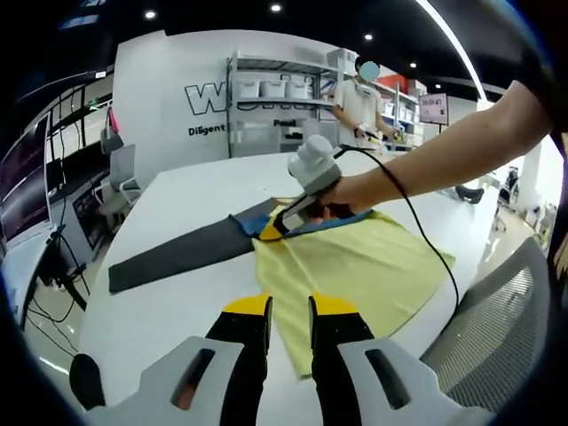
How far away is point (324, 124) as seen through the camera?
2290 mm

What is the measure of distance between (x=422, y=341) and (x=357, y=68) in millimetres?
1828

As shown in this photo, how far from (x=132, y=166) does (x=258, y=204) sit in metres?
1.808

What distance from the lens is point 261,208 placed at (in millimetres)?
482

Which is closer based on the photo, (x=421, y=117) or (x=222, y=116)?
(x=421, y=117)

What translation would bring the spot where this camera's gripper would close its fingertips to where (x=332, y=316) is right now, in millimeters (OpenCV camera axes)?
(25, 3, -40)

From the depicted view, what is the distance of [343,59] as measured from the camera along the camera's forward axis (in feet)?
6.685

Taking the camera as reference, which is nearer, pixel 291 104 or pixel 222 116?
pixel 222 116

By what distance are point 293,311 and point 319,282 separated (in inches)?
2.57

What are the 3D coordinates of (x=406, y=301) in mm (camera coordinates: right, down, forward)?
(176, 134, 219)

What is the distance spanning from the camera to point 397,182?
240 millimetres

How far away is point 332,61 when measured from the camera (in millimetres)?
2263

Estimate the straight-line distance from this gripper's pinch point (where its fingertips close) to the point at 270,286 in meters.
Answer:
0.150

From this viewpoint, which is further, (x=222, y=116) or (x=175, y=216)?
(x=222, y=116)

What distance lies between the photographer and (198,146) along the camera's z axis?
2320 mm

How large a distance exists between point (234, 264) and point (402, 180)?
0.977 feet

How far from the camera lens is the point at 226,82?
6.853ft

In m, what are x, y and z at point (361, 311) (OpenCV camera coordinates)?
(0.099, 0.135, 0.216)

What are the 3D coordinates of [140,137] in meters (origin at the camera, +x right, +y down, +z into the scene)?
(-1.970, -1.001, 1.779)

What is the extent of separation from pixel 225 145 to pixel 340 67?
203.9cm

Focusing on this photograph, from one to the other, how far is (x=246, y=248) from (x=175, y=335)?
20.1 cm

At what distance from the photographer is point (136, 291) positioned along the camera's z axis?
0.717 feet

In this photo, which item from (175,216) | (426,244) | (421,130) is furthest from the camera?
(421,130)

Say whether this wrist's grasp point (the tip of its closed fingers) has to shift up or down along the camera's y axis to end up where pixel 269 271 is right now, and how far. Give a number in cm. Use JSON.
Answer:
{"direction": "down", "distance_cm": 4.2}

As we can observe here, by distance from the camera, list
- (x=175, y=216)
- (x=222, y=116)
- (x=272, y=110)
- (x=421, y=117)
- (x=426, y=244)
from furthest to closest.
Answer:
(x=272, y=110) > (x=222, y=116) > (x=421, y=117) > (x=175, y=216) > (x=426, y=244)

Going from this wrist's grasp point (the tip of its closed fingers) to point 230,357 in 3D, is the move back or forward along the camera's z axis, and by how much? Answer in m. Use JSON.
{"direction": "back", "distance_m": 0.072}

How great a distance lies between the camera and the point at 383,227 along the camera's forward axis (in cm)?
39.8
